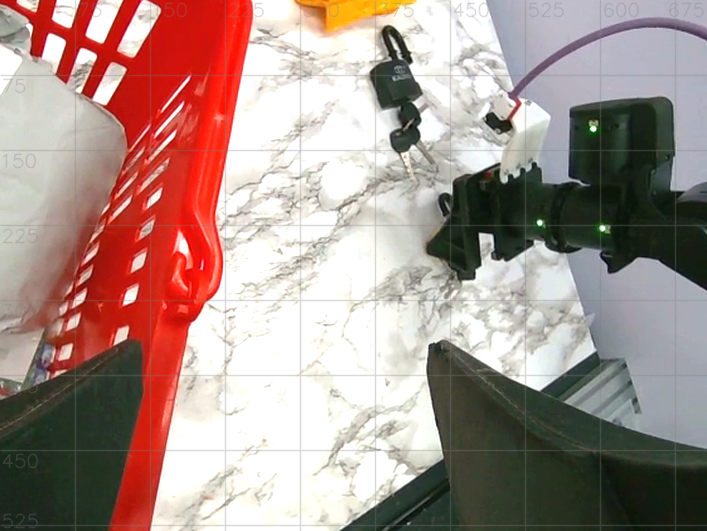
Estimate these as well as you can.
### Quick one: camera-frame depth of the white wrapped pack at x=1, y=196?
209 mm

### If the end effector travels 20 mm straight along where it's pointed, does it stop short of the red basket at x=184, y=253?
yes

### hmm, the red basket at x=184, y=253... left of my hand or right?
left

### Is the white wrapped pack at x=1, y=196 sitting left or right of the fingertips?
left

